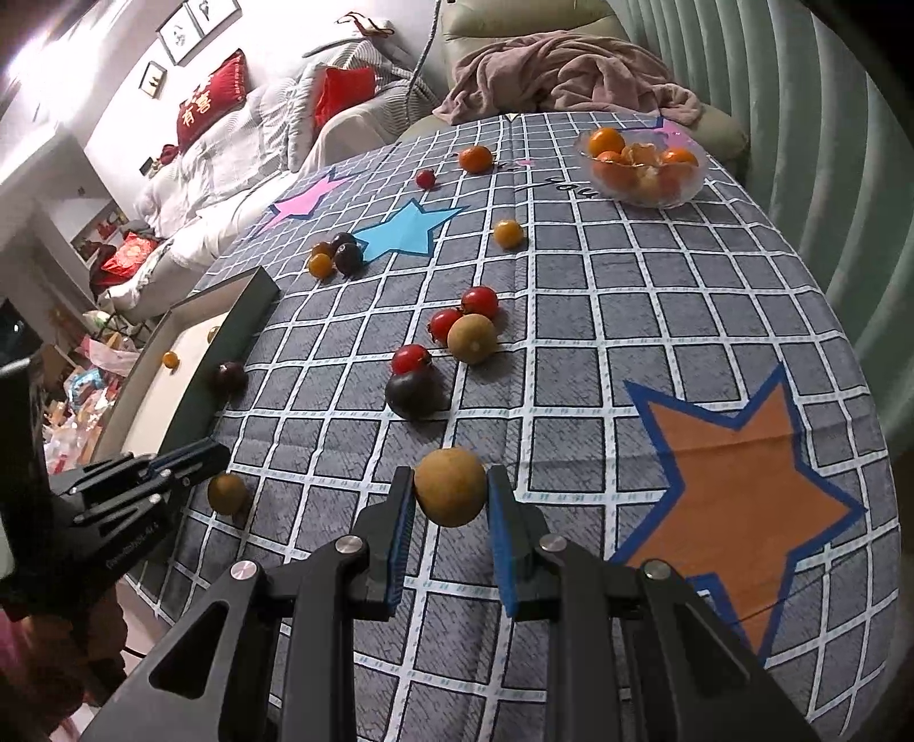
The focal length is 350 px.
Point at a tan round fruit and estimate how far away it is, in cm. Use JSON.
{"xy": [449, 494], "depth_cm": 10.7}
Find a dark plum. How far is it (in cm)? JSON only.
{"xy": [410, 394], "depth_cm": 17.3}
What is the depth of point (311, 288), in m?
0.301
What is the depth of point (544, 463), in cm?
15.0
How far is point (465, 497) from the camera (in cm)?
10.7
